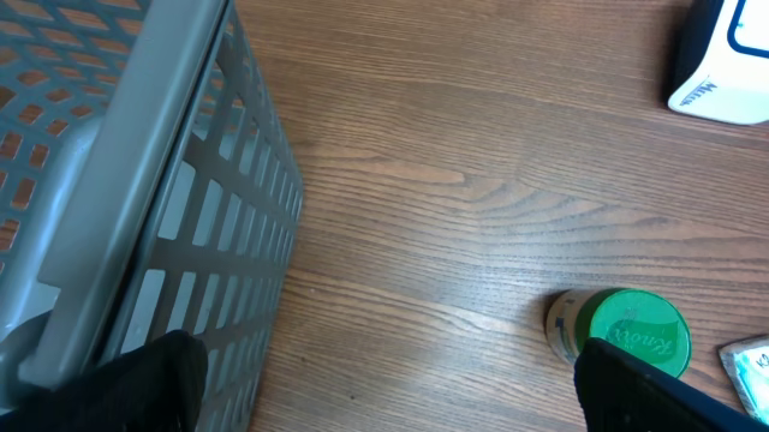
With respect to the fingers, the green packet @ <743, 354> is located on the right.
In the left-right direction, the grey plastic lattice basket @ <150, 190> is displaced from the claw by 5 cm to the left.
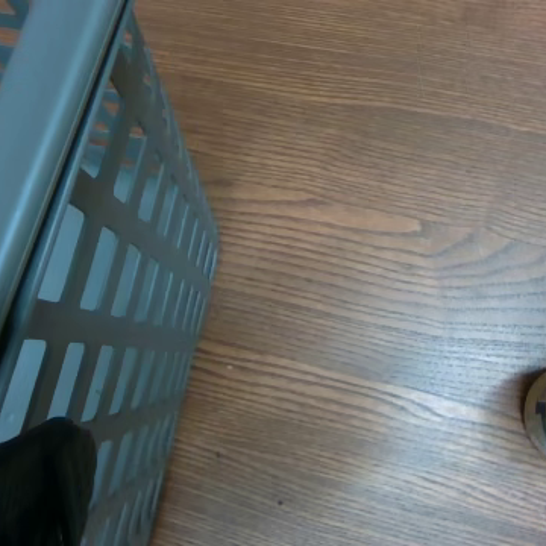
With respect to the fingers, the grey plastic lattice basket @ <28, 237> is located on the left.
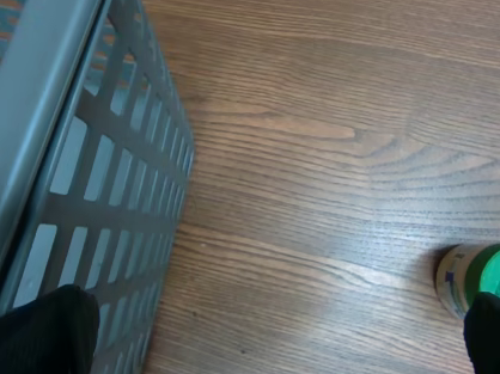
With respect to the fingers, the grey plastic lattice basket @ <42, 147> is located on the left.
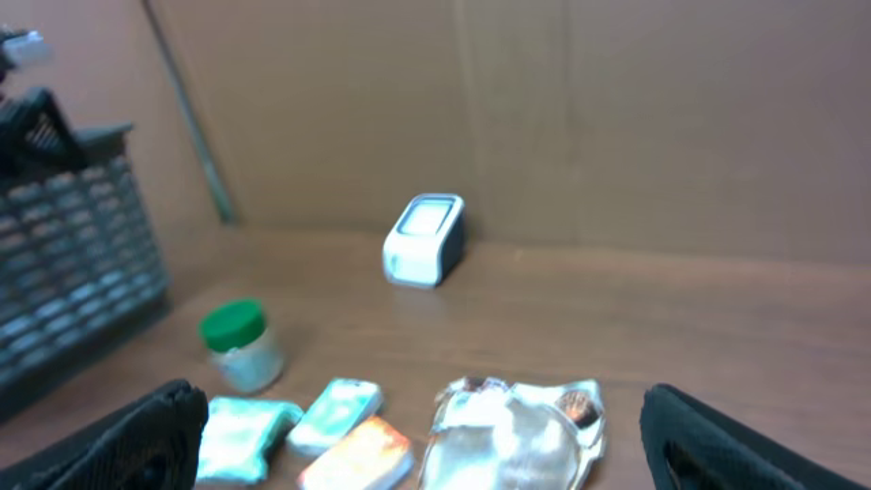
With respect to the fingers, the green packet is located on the left.
